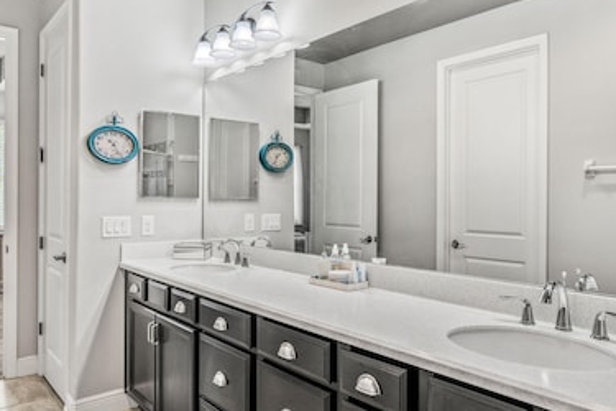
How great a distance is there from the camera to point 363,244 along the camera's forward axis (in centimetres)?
218

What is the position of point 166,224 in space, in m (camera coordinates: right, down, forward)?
(-0.87, 0.11, 3.10)

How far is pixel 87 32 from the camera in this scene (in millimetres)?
2806

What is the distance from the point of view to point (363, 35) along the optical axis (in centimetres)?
217

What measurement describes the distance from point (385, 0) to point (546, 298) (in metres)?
1.33

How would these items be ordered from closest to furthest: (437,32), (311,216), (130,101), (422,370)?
1. (422,370)
2. (437,32)
3. (311,216)
4. (130,101)

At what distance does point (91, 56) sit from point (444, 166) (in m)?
2.09

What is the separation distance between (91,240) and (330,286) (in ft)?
4.89

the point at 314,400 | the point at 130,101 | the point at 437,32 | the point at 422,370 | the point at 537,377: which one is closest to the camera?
the point at 537,377

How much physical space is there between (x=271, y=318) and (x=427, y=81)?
1046 mm

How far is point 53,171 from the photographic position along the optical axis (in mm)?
3218

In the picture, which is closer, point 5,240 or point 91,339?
point 91,339

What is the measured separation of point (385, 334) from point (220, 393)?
93cm

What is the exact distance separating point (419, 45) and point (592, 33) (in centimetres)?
63

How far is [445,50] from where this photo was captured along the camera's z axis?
6.05 ft

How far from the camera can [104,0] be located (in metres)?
2.87

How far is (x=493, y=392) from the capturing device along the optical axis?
1.10 metres

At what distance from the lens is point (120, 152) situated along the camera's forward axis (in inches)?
114

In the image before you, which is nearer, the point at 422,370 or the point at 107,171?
the point at 422,370

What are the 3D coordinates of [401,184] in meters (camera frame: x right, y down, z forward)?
(0.37, -0.08, 2.01)

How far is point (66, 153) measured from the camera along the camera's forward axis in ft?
9.62

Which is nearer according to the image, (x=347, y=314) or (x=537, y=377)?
(x=537, y=377)

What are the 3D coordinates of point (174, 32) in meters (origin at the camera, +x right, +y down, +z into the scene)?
(-0.84, -1.09, 3.16)
